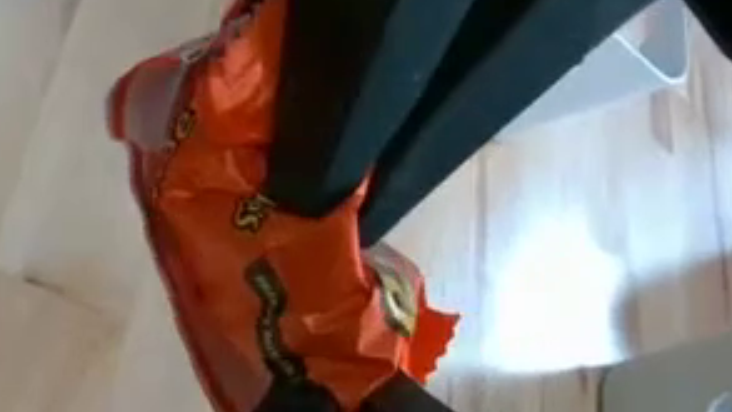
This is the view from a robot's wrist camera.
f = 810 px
- what's the real distance the surface at column 725, row 46 to the surface at column 26, row 370
(A) 0.10 meters
(B) 0.18 meters
(C) 0.59 meters
(D) 0.33 meters
- (B) 0.18 meters
- what's the real distance the surface at column 610, row 188 to the surface at column 301, row 98
(A) 0.37 meters
(B) 0.12 meters
(C) 0.66 meters
(D) 0.21 meters
- (A) 0.37 meters
- what's the real distance the surface at column 713, row 408 to the surface at column 33, row 21
(A) 0.08 meters
(B) 0.15 meters
(C) 0.28 meters
- (C) 0.28 meters
- Estimate the distance between the camera and the surface at column 610, row 188.
(A) 0.16 meters
(B) 0.09 meters
(C) 0.26 meters
(D) 0.44 meters
- (D) 0.44 meters
